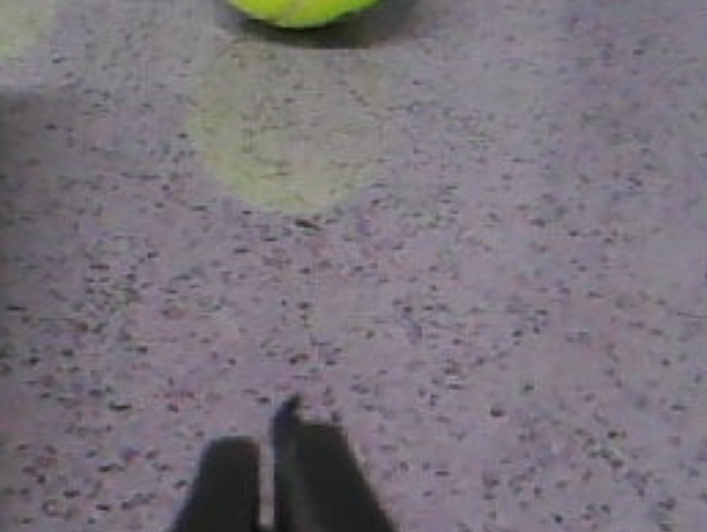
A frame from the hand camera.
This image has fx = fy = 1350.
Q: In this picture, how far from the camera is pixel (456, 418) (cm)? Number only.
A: 25.7
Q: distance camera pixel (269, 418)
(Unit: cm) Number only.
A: 25.2
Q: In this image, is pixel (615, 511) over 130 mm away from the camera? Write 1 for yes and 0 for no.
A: 1
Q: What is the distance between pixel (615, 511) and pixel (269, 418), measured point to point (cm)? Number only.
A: 6.3
